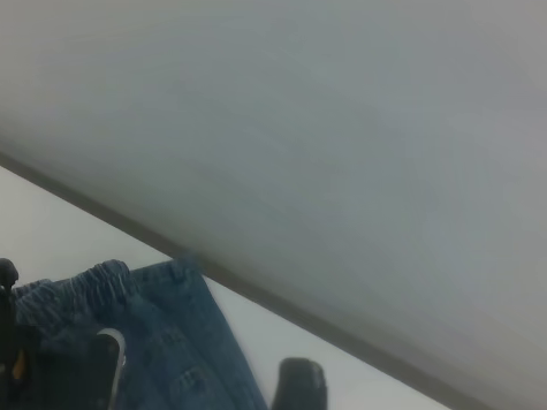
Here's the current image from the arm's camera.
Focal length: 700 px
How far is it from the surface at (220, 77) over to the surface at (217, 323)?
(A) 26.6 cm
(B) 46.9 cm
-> A
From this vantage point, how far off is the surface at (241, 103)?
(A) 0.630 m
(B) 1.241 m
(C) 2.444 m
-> A
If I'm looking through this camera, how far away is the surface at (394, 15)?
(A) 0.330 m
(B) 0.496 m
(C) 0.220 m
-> B
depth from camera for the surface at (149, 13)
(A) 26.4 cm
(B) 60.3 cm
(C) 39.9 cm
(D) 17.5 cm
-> B
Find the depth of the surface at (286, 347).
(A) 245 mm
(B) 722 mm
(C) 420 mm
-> B
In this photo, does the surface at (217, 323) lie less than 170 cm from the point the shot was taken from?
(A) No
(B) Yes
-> B
